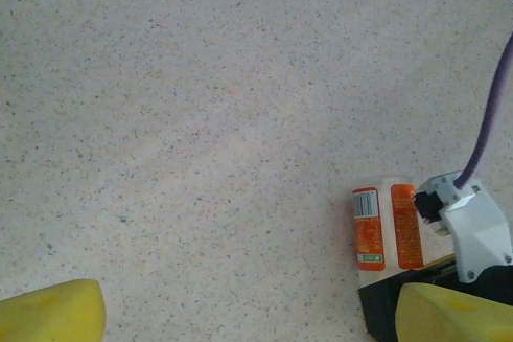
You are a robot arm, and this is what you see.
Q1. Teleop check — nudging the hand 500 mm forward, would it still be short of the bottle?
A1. no

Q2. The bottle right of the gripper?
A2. yes

